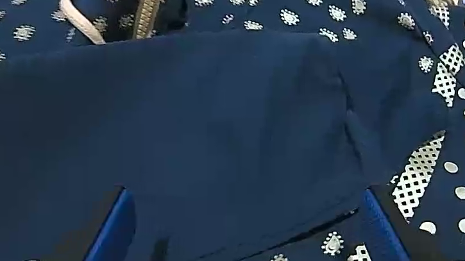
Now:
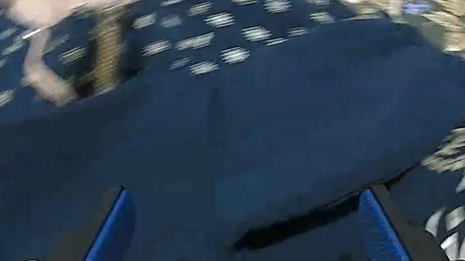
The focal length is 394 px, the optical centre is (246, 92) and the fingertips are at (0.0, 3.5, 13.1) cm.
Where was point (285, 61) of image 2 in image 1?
[341, 31]
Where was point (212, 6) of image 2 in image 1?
out of view
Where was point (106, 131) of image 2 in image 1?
[133, 87]
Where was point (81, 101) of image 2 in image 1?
[111, 45]
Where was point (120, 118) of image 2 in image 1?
[150, 75]
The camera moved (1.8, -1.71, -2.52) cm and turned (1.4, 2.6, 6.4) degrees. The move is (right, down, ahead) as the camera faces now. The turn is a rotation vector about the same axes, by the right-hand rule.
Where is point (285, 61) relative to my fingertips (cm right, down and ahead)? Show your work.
In image 1: (341, 31)
Lens distortion: too large to triangulate
Depth by eye ≈ 26.2 cm
Right of the camera = (x - centre x) * depth / focal length = (285 - 246) * 26.2 / 394 = 2.6 cm
Down from the camera = (y - centre y) * depth / focal length = (61 - 92) * 26.2 / 394 = -2.1 cm
From the fingertips = (right, down, depth) - fingertips = (2.6, -2.1, 26.2) - (0.0, 3.5, 13.1) = (2.6, -5.6, 13.1) cm
Between the fingers? no
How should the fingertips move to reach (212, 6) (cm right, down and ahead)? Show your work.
In image 1: out of view, so can't triangulate
Depth by eye ≈ 28.7 cm
Right of the camera = (x - centre x) * depth / focal length = (212 - 246) * 28.7 / 394 = -2.5 cm
Down from the camera = (y - centre y) * depth / focal length = (6 - 92) * 28.7 / 394 = -6.3 cm
From the fingertips = (right, down, depth) - fingertips = (-2.5, -6.3, 28.7) - (0.0, 3.5, 13.1) = (-2.5, -9.8, 15.6) cm
Between the fingers? no
